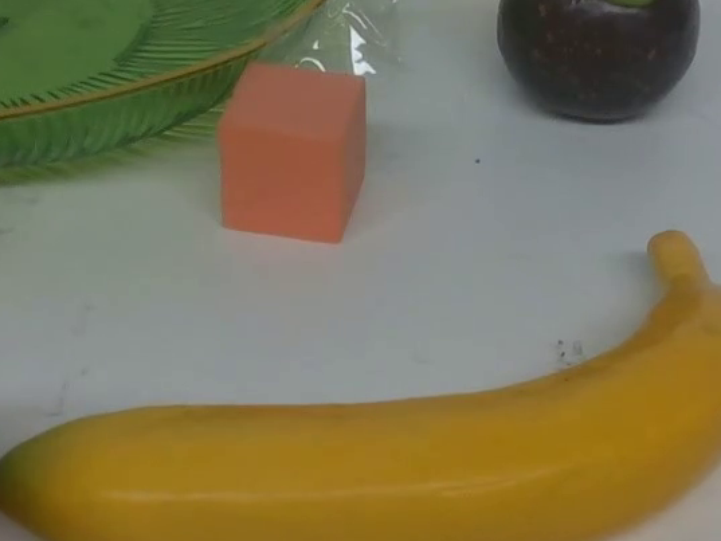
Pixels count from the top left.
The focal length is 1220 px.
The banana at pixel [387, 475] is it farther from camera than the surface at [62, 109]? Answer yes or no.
No.
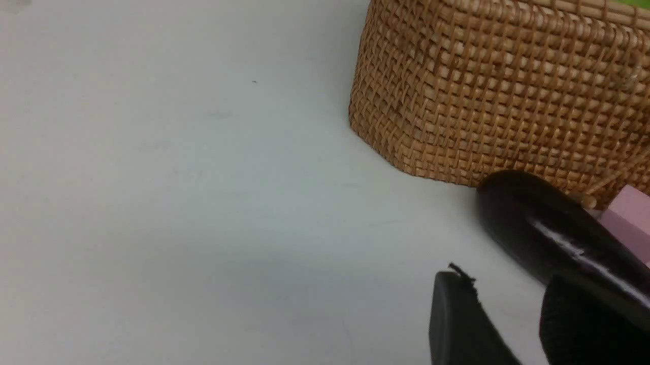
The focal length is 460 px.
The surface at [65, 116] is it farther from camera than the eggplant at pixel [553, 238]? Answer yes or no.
Yes.
